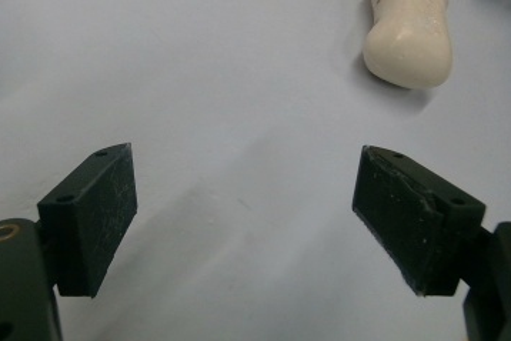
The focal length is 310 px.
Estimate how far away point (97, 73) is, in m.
0.157
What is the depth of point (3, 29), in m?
0.157
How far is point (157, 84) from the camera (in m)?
0.161
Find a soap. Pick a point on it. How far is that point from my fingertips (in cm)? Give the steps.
Where the fingertips would meet: at (239, 157), depth ≈ 10.8 cm
Soap: at (410, 43), depth ≈ 16.6 cm
Forward = object depth - fingertip depth = 16.6 - 10.8 = 5.8 cm
Right of the fingertips ≈ 9.5 cm
Down from the fingertips ≈ -6.4 cm
Distance = sqrt(forward^2 + right^2 + down^2) = sqrt(5.8^2 + 9.5^2 + (-6.4)^2) = 12.8 cm
